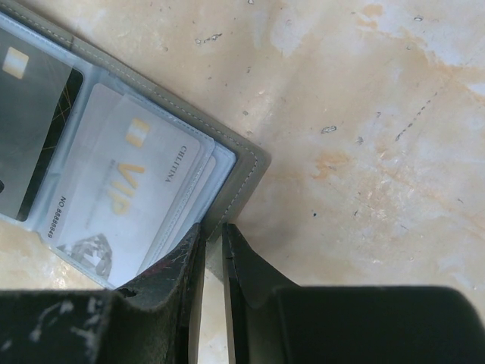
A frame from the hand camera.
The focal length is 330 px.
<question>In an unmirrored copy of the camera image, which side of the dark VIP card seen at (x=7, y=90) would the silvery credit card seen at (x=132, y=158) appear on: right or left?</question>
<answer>right</answer>
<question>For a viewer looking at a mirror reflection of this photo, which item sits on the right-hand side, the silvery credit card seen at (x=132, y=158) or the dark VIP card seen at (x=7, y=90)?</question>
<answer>the dark VIP card</answer>
